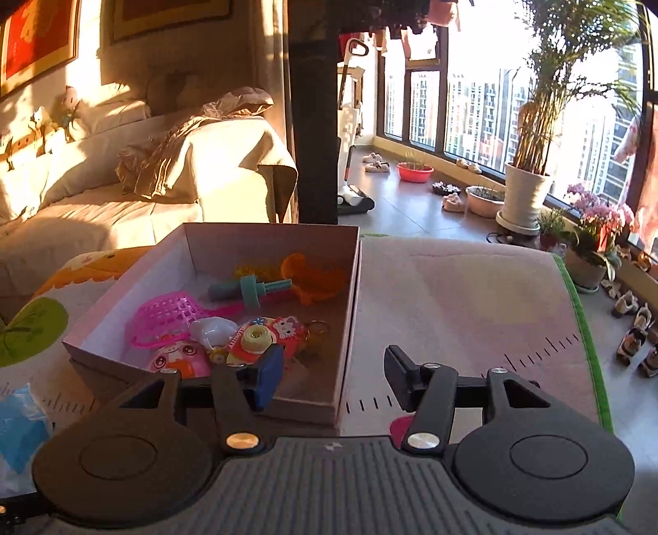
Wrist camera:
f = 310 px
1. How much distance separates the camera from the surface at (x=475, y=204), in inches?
76.0 in
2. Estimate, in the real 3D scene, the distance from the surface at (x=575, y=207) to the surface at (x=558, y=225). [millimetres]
321 mm
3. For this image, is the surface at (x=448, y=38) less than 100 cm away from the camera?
No
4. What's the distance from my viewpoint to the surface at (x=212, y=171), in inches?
30.9 in
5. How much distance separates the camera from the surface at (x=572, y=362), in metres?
0.202 m
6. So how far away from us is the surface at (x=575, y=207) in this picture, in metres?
1.134 m
